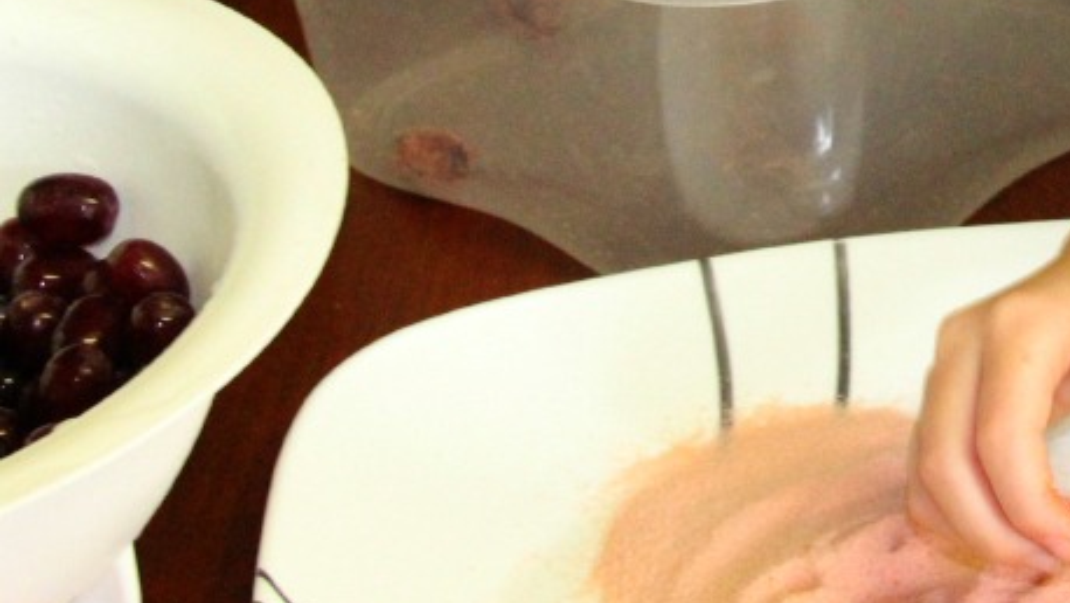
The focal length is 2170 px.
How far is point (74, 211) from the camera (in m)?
0.644
